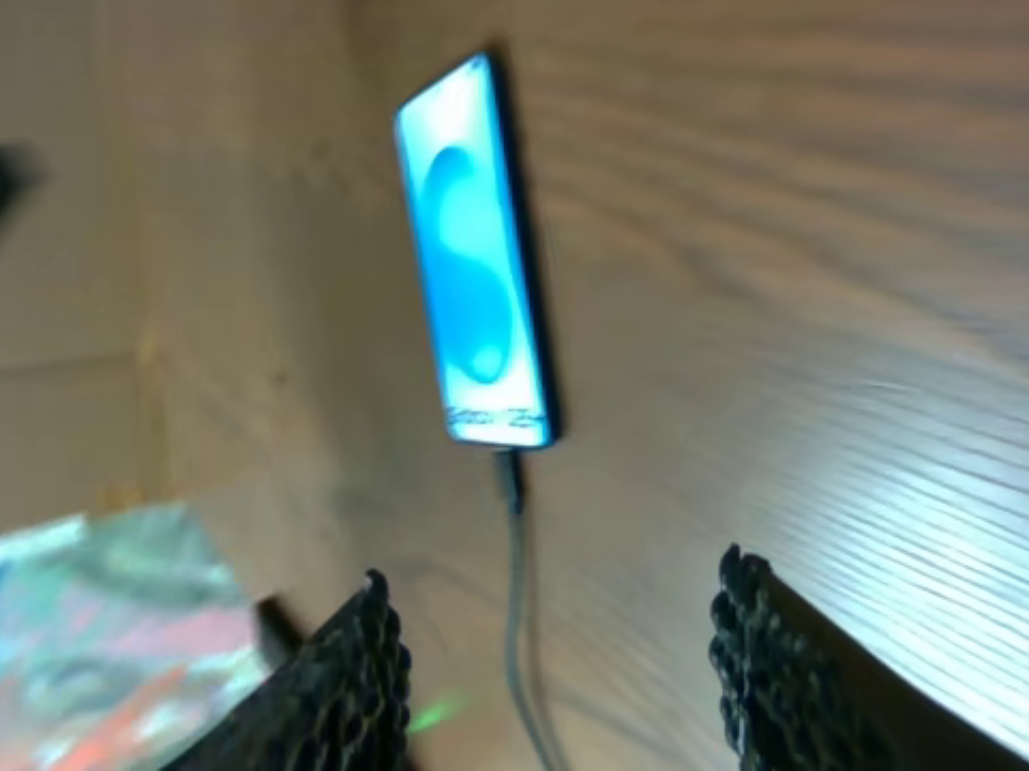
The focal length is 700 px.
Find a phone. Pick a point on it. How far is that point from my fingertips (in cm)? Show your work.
Where the fingertips would meet: pixel (534, 637), depth ≈ 9.5 cm
Phone: pixel (459, 161), depth ≈ 28.3 cm
Ahead = object depth - fingertip depth = 28.3 - 9.5 = 18.8 cm
Right of the fingertips ≈ -3.1 cm
Down from the fingertips ≈ -12.5 cm
Total distance = √(ahead² + right² + down²) = √(18.8² + (-3.1)² + (-12.5)²) = 22.8 cm
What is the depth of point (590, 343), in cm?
26.2
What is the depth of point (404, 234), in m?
0.345
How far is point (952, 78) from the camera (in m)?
0.156
